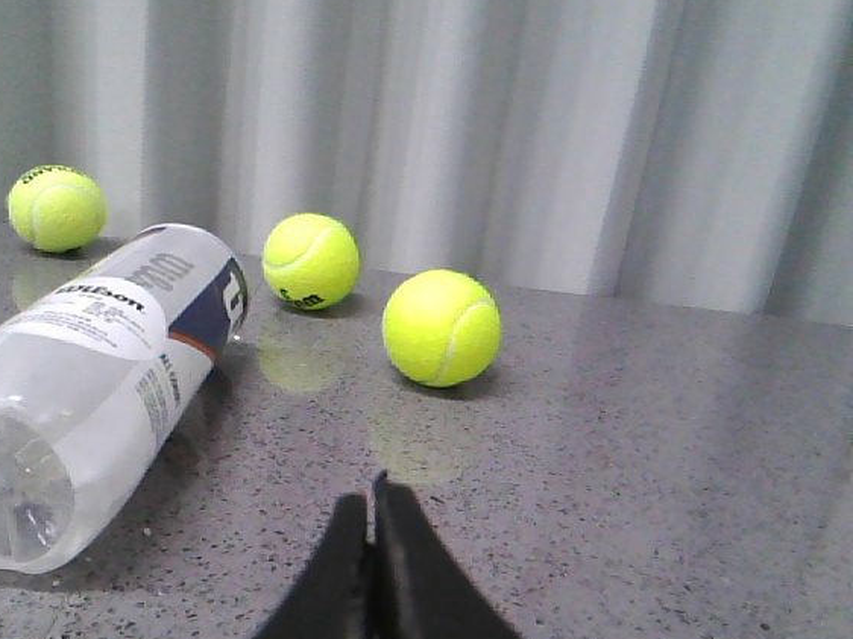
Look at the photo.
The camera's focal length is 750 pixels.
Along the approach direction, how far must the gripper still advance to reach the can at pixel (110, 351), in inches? 5.7 inches.
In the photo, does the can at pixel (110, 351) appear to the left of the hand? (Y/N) Y.
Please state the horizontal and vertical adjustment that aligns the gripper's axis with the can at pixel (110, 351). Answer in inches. Left 3.6 inches and down 1.0 inches.
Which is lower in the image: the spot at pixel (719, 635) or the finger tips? The spot at pixel (719, 635).
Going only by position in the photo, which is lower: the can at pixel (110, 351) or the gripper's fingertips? The gripper's fingertips.
